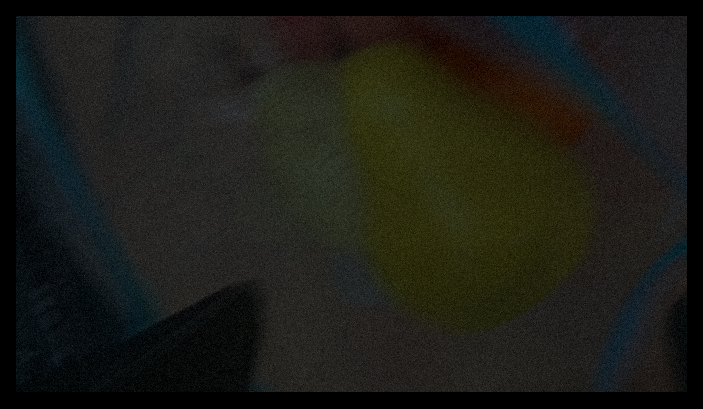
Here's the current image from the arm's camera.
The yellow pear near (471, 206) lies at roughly 6.8 in from the camera.
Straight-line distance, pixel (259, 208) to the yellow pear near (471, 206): 8.2 in.
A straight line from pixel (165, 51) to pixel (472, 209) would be 8.7 in long.
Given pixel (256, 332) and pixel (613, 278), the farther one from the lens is pixel (613, 278).
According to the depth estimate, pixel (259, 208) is 14.5 in from the camera.
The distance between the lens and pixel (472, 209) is 6.8 in.
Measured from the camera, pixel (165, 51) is 13.7 in away.
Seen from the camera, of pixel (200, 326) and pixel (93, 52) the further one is pixel (93, 52).
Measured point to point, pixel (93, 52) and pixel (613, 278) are 11.3 in apart.
